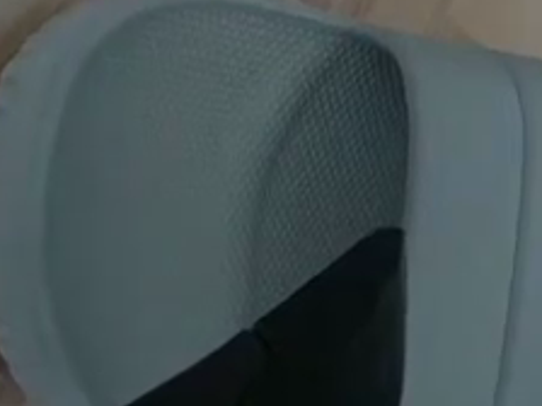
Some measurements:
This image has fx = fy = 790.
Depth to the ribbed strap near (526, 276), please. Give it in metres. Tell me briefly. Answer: 0.143 meters, roughly.
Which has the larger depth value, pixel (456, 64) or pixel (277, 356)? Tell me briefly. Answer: Pixel (456, 64) lies farther out.
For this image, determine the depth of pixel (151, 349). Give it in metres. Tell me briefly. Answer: I'd estimate 0.137 meters.
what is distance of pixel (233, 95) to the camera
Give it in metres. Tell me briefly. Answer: 0.142 meters or so.
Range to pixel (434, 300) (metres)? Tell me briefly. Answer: The camera is 0.137 meters from pixel (434, 300).
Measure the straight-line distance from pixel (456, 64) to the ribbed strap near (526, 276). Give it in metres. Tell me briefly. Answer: Roughly 0.042 meters in a straight line.
